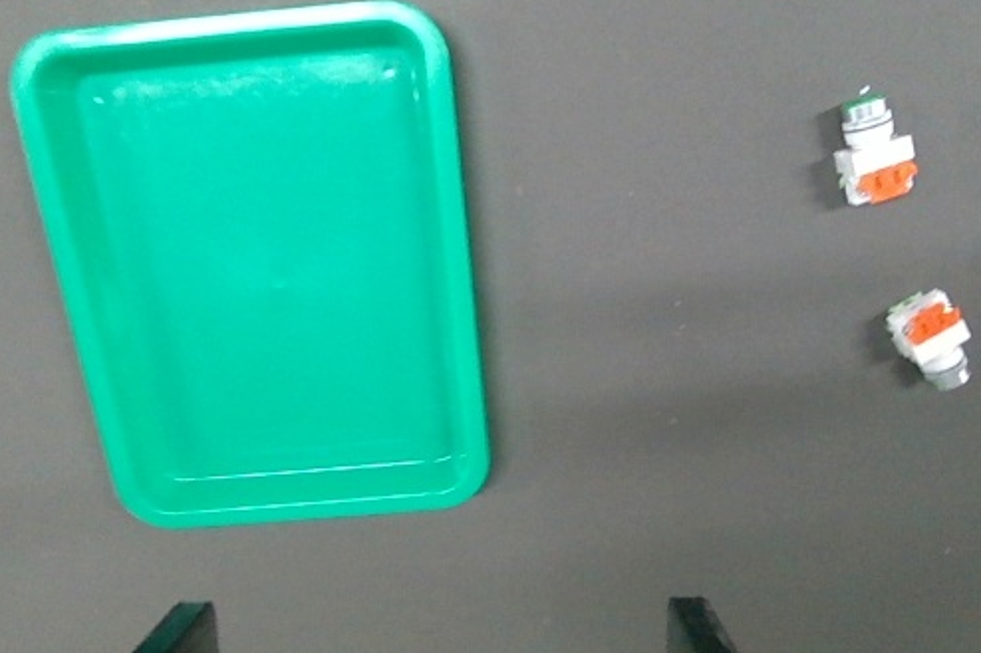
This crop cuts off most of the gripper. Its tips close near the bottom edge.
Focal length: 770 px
Gripper-to-green tray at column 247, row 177 alignment offset, please. Measure in millimeters. 152 mm to the left, 151 mm up
What's the along-axis gap between the gripper tips and the green tray? Measure in millimeters. 351 mm
